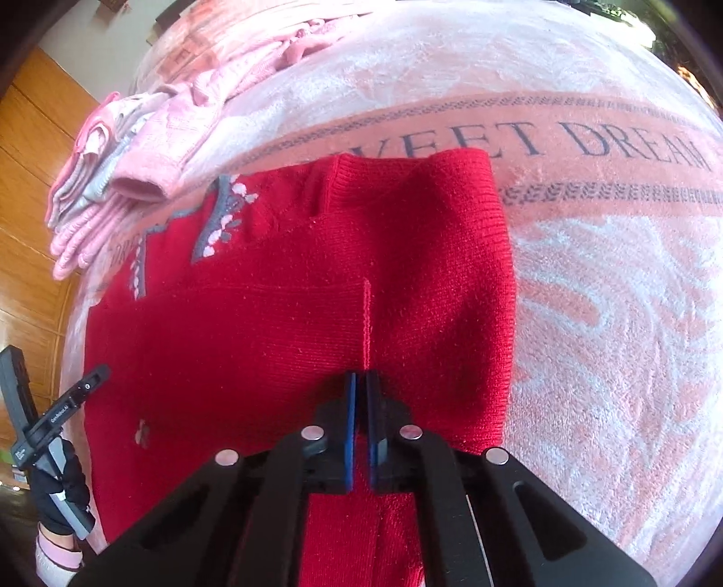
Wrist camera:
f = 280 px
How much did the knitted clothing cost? The photo can't show what it cost.
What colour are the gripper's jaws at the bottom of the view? Black
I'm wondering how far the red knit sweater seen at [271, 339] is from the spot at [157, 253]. 8 in.
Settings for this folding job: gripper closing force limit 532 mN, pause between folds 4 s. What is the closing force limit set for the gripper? 532 mN
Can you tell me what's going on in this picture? Dark gripper jaws are positioned over a folded red knit garment on a mattress-like surface with printed lettering, with some pink fabric items behind it and a gloved hand holding a gripper device at the left.
